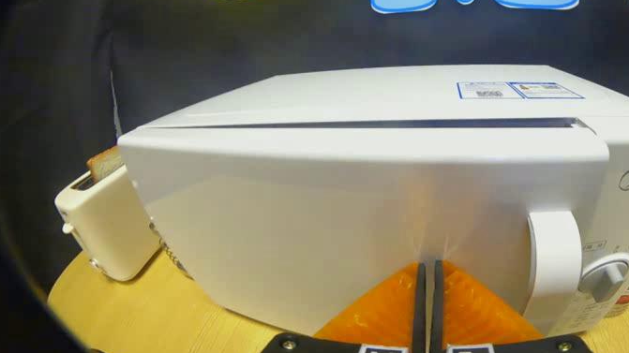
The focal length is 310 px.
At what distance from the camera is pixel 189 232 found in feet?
0.727

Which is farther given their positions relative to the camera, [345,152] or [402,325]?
[345,152]

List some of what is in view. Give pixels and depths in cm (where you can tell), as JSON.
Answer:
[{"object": "round knob", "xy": [605, 278], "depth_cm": 11.3}, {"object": "wooden table", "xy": [146, 346]}, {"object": "white microwave", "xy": [391, 188], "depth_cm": 12.3}, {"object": "cream toaster", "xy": [100, 226]}, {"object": "white vertical handle", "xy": [552, 263], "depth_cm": 8.9}]

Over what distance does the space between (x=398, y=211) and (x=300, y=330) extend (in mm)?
214

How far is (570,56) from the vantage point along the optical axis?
12.47 inches

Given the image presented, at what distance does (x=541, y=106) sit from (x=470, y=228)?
0.091m

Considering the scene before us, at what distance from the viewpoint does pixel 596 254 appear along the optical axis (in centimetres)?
11.3

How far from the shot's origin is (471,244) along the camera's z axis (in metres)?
0.124

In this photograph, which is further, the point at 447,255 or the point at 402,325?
the point at 447,255

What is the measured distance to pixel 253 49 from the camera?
1.872 ft

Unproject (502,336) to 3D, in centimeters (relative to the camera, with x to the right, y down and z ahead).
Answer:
(5.2, 6.2, 7.2)

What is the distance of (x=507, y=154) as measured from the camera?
0.096 meters

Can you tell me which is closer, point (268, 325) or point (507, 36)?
point (268, 325)

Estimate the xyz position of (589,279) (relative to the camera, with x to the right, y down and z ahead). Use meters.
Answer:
(0.153, 0.082, 0.120)

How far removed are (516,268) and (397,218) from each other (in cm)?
6.9

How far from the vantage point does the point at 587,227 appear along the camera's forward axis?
101mm

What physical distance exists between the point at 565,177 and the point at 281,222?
13.8 centimetres

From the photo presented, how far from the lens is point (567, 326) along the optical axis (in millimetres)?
162
